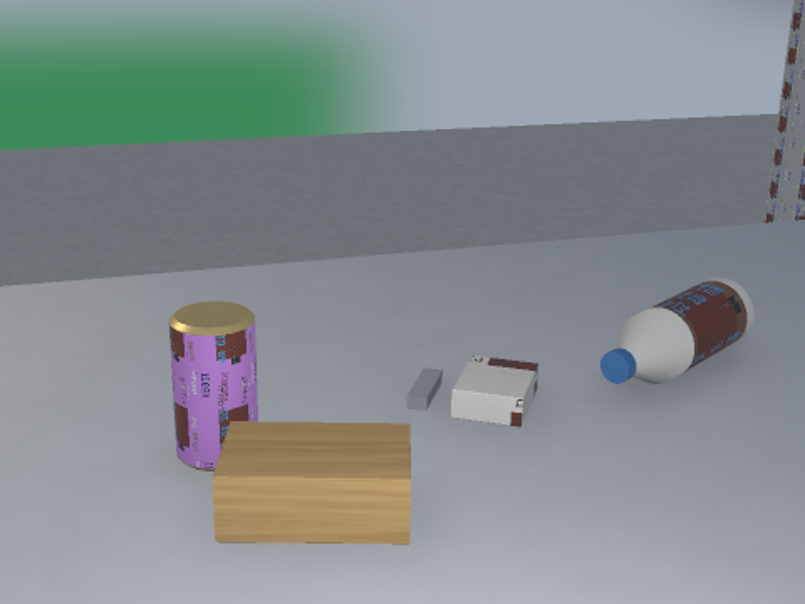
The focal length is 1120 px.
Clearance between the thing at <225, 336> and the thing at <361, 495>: 1.5 centimeters
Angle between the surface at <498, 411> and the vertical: 0°
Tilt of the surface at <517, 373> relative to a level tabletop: 0°
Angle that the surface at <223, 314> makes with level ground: 0°
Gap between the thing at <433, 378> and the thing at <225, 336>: 14.5 centimeters
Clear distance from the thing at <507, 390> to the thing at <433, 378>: 2.4 centimeters
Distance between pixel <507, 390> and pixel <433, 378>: 8.5 centimeters
